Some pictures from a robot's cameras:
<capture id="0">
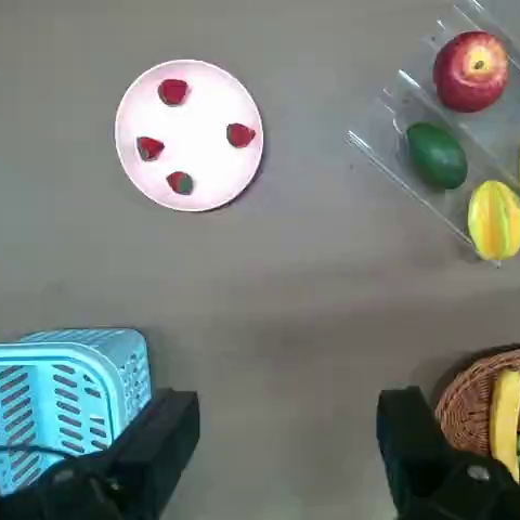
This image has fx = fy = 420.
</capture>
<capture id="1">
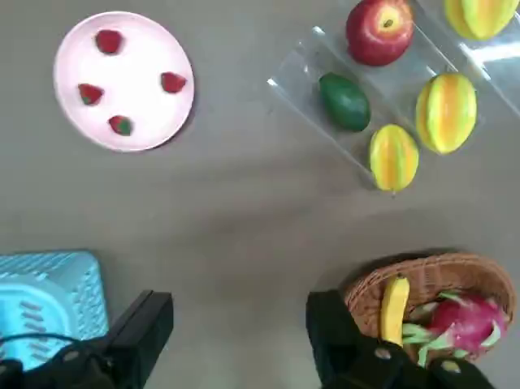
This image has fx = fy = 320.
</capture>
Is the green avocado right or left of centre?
Right.

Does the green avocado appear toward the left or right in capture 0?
Right.

